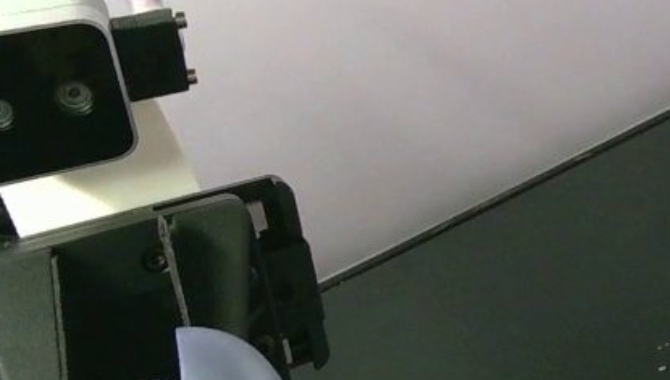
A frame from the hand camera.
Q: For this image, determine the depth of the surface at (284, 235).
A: 223 mm.
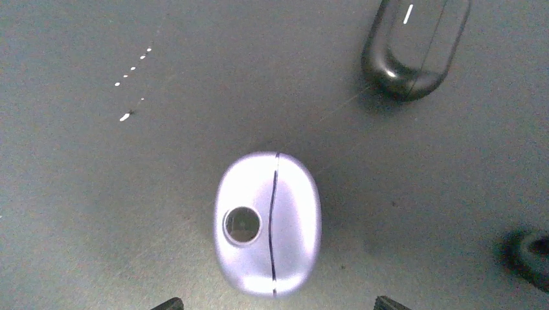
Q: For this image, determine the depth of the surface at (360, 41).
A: 148 mm.
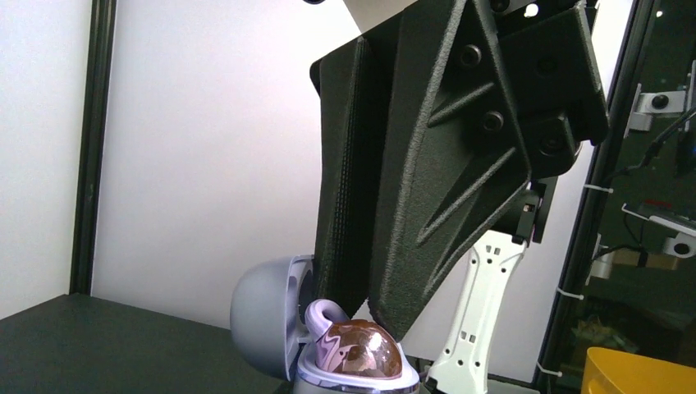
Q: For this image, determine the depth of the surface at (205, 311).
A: 750 mm.
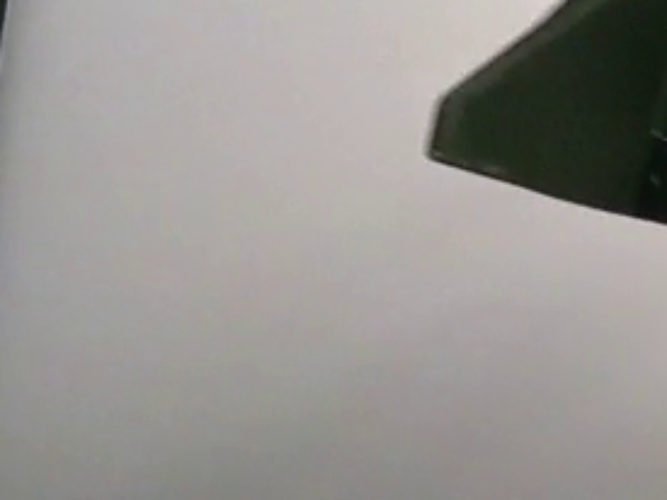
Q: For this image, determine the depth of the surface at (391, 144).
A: 797 mm.
